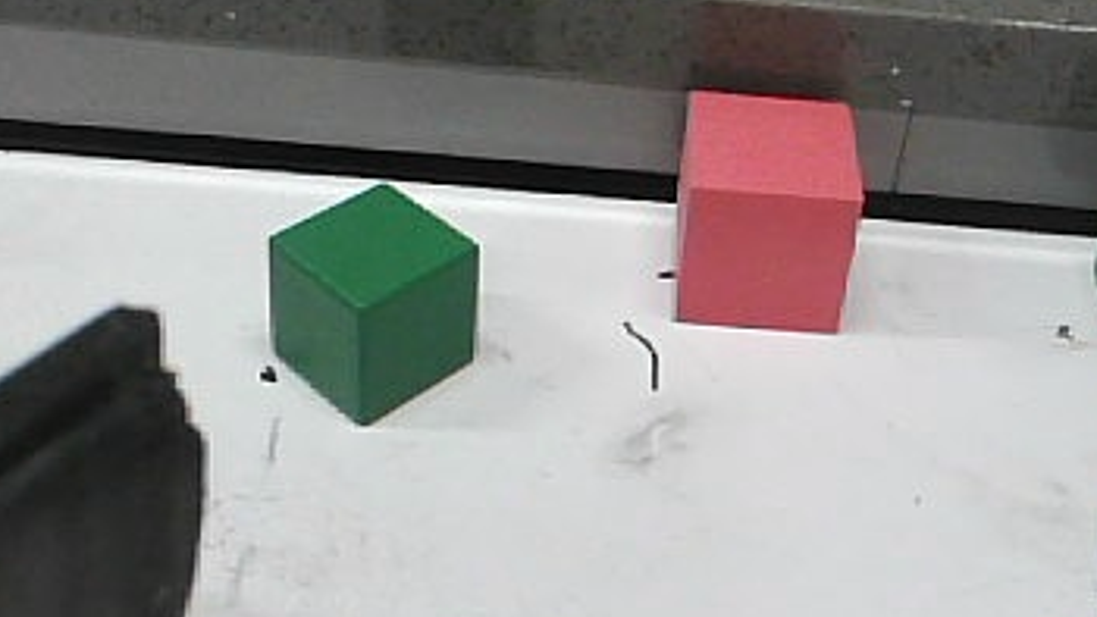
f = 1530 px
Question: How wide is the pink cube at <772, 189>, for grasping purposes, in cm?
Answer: approx. 6.1 centimetres

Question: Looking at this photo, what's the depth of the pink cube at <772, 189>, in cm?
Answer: approx. 51.2 centimetres

